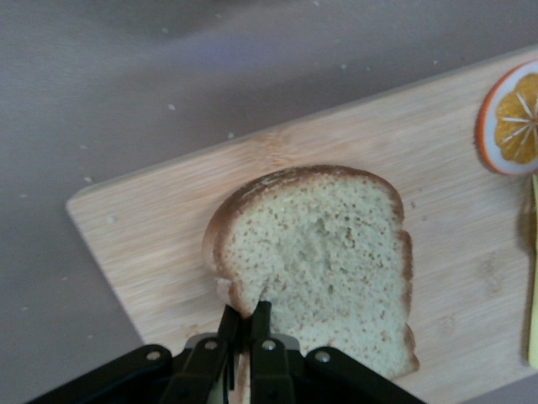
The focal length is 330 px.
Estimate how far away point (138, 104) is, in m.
0.152
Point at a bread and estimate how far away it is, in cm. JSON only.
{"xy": [311, 240], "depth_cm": 14.9}
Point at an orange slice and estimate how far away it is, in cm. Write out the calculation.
Position in the image: (507, 128)
Endpoints: (507, 73), (507, 173)
Apparent span = 173 - 73 = 100 px
Physical span: about 5.3 cm
Depth = focal length * physical span / apparent span = 330 * 5.3 / 100 = 17.5 cm
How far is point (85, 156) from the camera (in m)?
0.155
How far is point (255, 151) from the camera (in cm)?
15.5
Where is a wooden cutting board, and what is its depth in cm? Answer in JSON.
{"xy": [140, 220], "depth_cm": 15.7}
